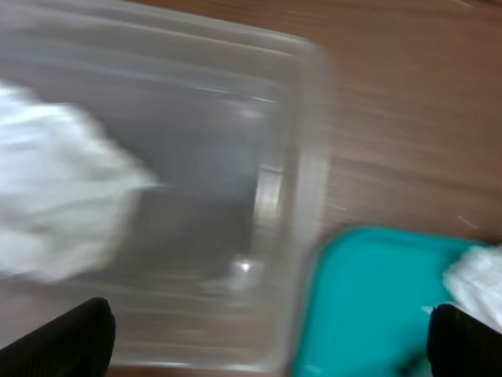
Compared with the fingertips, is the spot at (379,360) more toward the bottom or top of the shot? bottom
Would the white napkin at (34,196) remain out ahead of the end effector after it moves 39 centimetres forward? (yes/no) no
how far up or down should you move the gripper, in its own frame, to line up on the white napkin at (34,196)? down 5.1 centimetres
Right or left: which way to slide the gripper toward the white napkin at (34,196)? left
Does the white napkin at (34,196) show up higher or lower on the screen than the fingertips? higher
